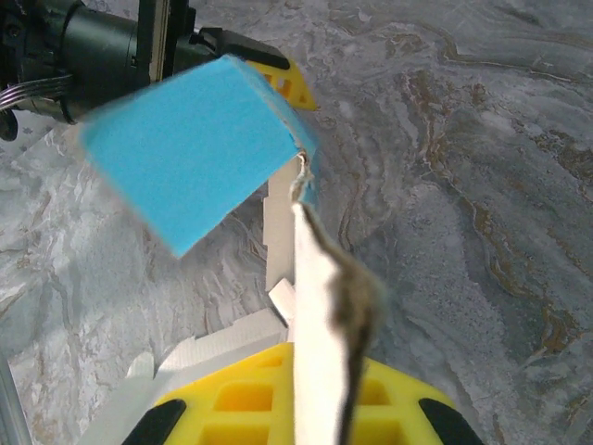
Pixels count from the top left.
- Is the distance from the camera to the point at 389,375 smaller than the distance from the camera to the turquoise panel seen at 195,148?
= Yes.
- Is the distance from the camera to the point at 49,175 smaller than the distance from the camera to the point at 66,340?
= No.
- Is the distance from the camera to the point at 338,39 smaller than the distance from the camera to the point at 115,257?
= No.
- Is the distance from the camera to the point at 58,335 smaller than the distance from the camera to the point at 181,352?
= No.
- Judging from the image, how far is the point at 49,175 from the turquoise panel seen at 195,148 in metres? Digits only.
= 0.538
- I need the actual distance from the point at 66,340 to the point at 389,375, not the on-screen one. [metres] Digits only.
= 0.401
